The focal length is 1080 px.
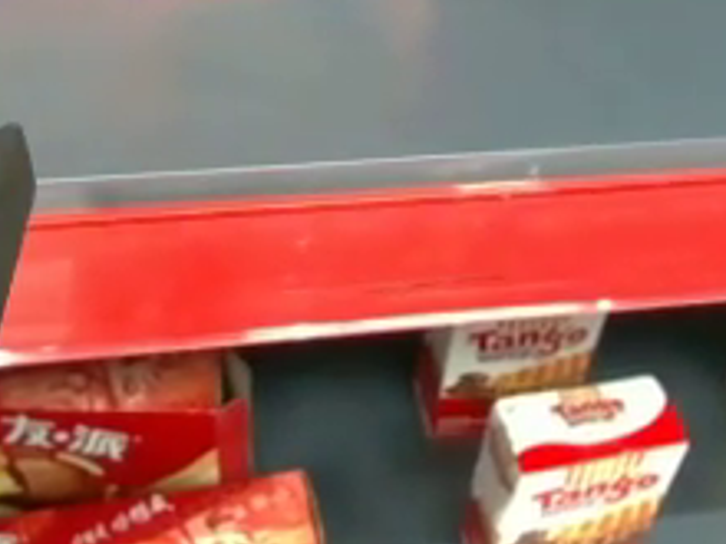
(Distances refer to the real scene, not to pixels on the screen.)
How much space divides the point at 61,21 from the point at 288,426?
0.423m

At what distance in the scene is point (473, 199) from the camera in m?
0.303

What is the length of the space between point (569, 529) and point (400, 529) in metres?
0.110

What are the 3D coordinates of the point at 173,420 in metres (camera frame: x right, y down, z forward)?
(-0.103, 0.081, 0.601)

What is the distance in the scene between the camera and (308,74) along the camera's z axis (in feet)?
1.059

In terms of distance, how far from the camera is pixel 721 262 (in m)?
0.329

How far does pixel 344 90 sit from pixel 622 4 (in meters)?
0.108

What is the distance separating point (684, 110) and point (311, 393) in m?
0.445

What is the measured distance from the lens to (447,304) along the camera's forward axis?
31.8 centimetres

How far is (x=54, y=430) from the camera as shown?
23.42 inches

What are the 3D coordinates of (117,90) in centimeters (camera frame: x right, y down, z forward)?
(-7.1, -5.3, 31.1)

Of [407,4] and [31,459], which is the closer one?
[407,4]

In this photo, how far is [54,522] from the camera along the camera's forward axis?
54.9cm

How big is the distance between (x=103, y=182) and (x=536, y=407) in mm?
358

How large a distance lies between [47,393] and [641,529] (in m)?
0.345

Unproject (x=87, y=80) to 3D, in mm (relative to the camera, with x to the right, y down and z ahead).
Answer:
(-80, -56, 313)

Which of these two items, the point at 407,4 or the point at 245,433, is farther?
the point at 245,433

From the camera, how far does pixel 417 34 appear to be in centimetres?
34.2

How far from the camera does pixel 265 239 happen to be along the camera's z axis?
298 millimetres

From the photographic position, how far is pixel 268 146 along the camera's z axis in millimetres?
298
